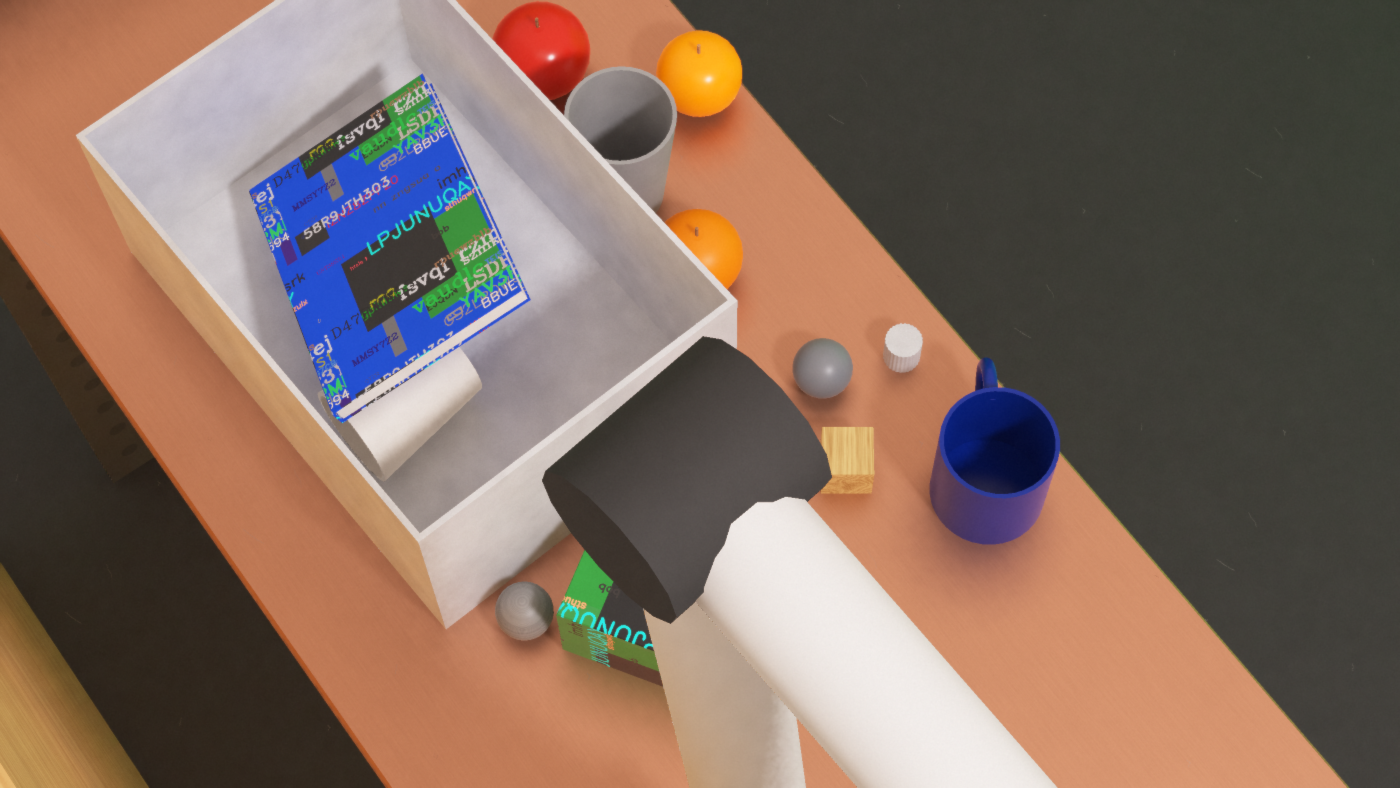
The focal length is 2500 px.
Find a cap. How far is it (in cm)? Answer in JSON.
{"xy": [902, 348], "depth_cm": 176.6}
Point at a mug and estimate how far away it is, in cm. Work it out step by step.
Position in the image: (993, 460)
Opposite edges: (967, 540), (1017, 390)
Apparent span = √((1017 - 967)² + (540 - 390)²) = 158 px
Actual span ≈ 11.1 cm
Depth = focal length · actual span / apparent span = 2500 · 11.1 / 158 = 175.6 cm
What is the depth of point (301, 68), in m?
1.797
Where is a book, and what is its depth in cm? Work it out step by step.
Position in the image: (386, 248)
Opposite edges: (287, 291), (484, 201)
Apparent span = √((484 - 287)² + (291 - 201)²) = 217 px
Actual span ≈ 15.8 cm
Depth = focal length · actual span / apparent span = 2500 · 15.8 / 217 = 182.0 cm
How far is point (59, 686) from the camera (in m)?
2.107
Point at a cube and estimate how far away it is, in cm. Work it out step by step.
Position in the image: (849, 459)
Opposite edges: (847, 427), (847, 492)
Apparent span = 492 - 427 = 65 px
Actual span ≈ 4.5 cm
Depth = focal length · actual span / apparent span = 2500 · 4.5 / 65 = 173.1 cm
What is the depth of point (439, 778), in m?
1.670
